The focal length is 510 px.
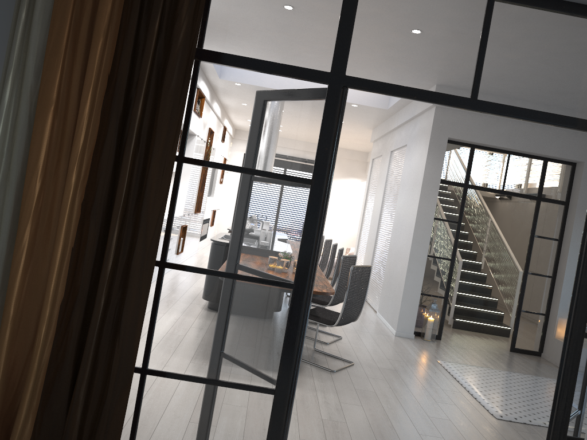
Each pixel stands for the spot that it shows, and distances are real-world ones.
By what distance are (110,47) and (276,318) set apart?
4.70 feet

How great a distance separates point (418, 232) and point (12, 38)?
5464 mm

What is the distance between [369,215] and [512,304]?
315 cm

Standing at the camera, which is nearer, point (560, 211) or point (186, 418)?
point (186, 418)

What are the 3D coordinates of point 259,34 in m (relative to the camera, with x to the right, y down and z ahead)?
(-0.16, -0.83, 2.45)

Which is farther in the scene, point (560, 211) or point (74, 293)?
point (560, 211)

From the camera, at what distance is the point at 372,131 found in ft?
35.8

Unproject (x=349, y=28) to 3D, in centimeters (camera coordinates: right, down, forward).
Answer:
(27, -86, 245)

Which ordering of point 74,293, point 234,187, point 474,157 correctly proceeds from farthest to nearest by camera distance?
point 474,157 > point 234,187 > point 74,293

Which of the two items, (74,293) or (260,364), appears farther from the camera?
(260,364)

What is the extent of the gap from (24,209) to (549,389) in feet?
17.6

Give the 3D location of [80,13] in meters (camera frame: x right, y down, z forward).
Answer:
(-0.90, -0.82, 2.15)

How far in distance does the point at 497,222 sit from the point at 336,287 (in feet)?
26.2

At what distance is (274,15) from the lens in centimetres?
245

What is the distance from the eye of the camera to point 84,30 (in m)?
2.12

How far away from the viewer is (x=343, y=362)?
16.7ft

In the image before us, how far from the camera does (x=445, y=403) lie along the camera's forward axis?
445 cm

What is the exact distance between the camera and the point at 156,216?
6.73 ft

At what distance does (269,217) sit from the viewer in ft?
8.08

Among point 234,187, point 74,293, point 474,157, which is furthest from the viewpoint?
point 474,157

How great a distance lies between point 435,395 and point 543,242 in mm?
3410

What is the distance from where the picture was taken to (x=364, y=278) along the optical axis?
198 inches

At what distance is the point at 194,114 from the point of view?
96.1 inches
